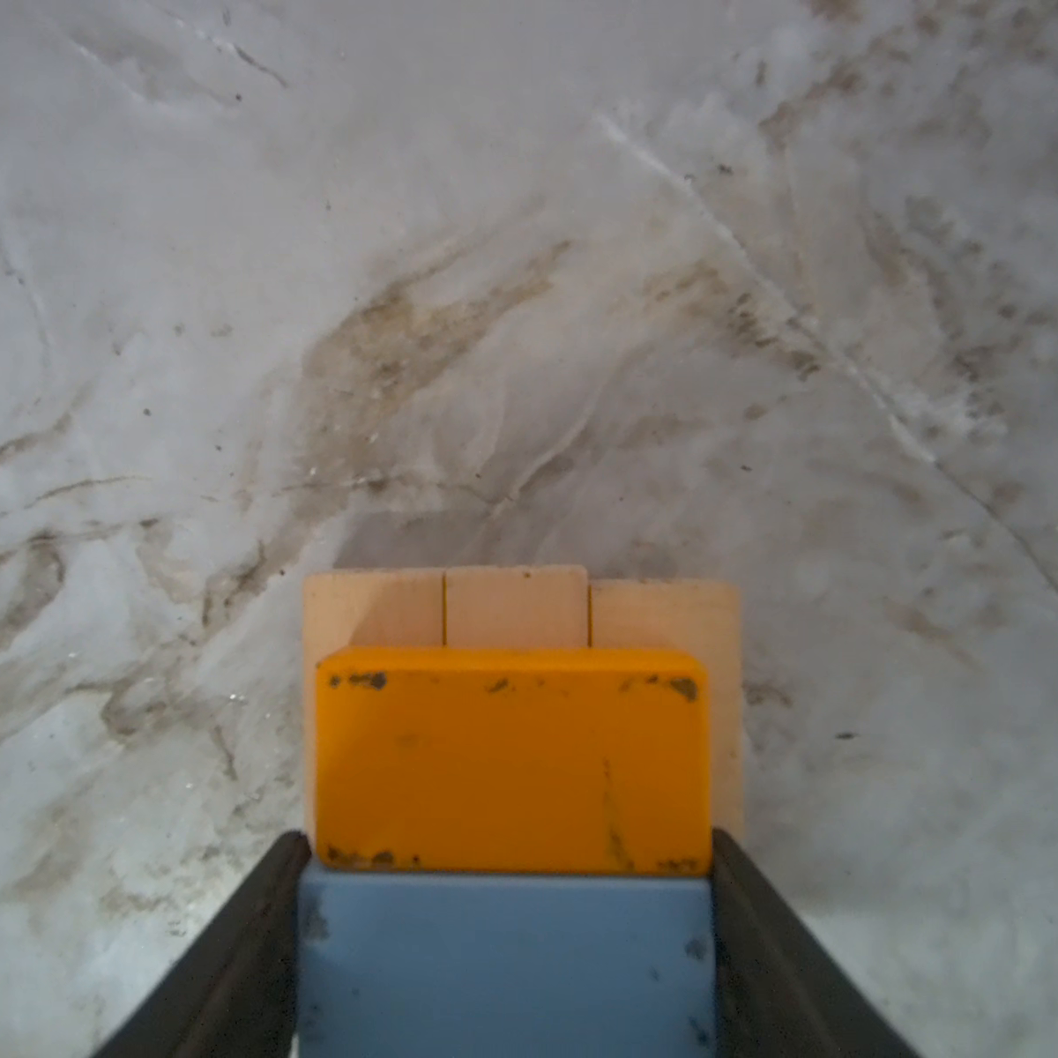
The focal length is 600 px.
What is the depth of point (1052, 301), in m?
0.109
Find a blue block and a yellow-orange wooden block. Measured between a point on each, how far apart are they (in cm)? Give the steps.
Blue block: at (443, 964), depth ≈ 8.3 cm
Yellow-orange wooden block: at (520, 762), depth ≈ 8.5 cm
Gap in the image plane ≈ 2.8 cm
Depth gap = 8.5 - 8.3 = 0.2 cm
Distance = sqrt(gap in the image plane^2 + depth gap^2) = sqrt(2.8^2 + 0.2^2) = 2.8 cm
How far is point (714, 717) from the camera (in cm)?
9.8
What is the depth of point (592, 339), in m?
0.114
